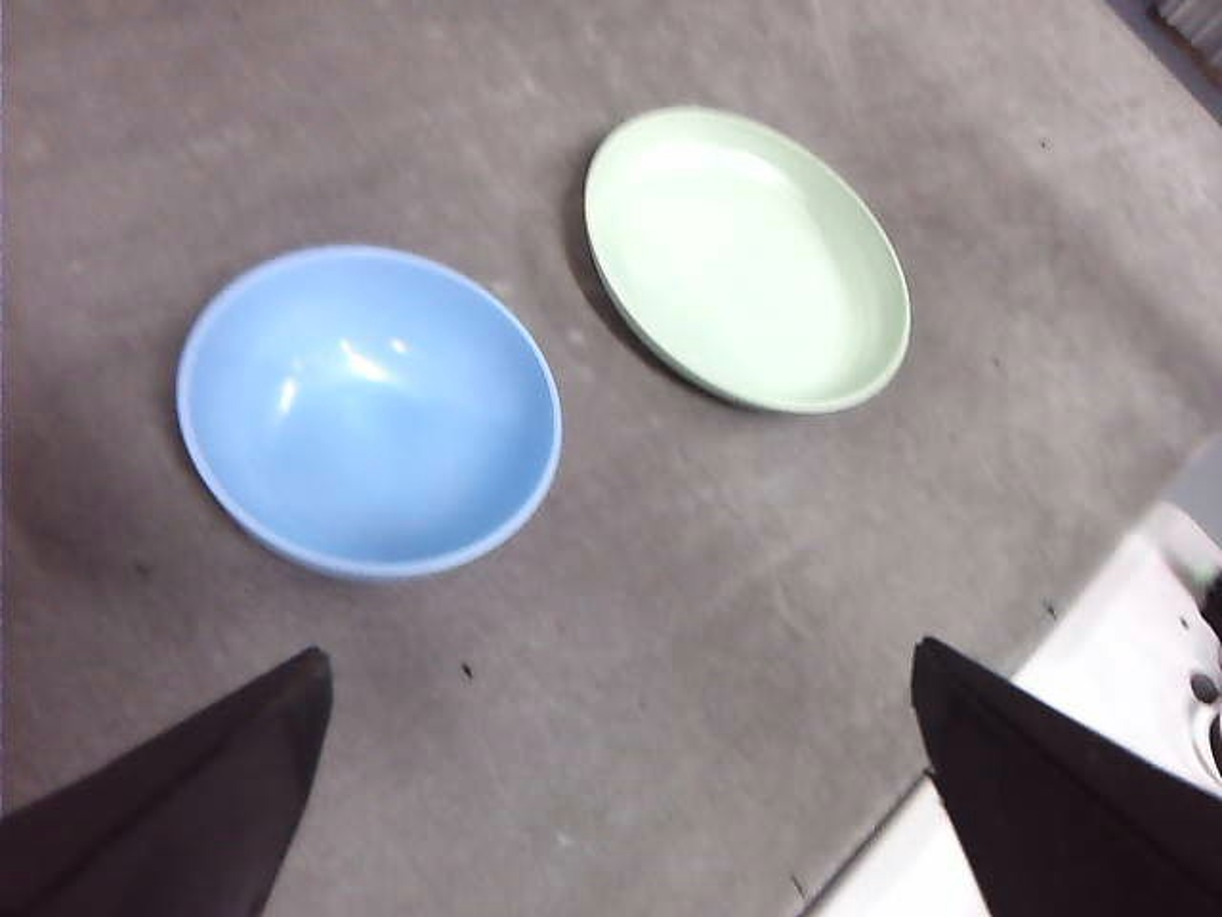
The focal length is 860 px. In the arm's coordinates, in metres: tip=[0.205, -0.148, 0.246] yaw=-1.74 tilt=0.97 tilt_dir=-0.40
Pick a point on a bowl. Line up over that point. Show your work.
Bowl: at (371, 405)
Going straight down, the gripper lands at: (428, 879)
Offset right in the image ≈ -0.048 m
Offset up in the image ≈ 0.178 m
Image right, in the arm's axes = (cos(yaw), sin(yaw)) = (cos(-1.74), sin(-1.74)) = (-0.168, -0.986)
Image up, in the arm's axes = (-sin(yaw), cos(yaw)) = (0.986, -0.168)
Move = offset right × image right + offset up × image up = -0.048 × (-0.168, -0.986) + 0.178 × (0.986, -0.168) = (0.184, 0.017) m
New position = tip + move = (0.205, -0.148) + (0.184, 0.017) = (0.389, -0.131) m
Length of the move = √(0.184² + 0.017²) = 0.185 m
Lined up before the move (within 0.02 m)? 0.185 ≥ 0.02, so no
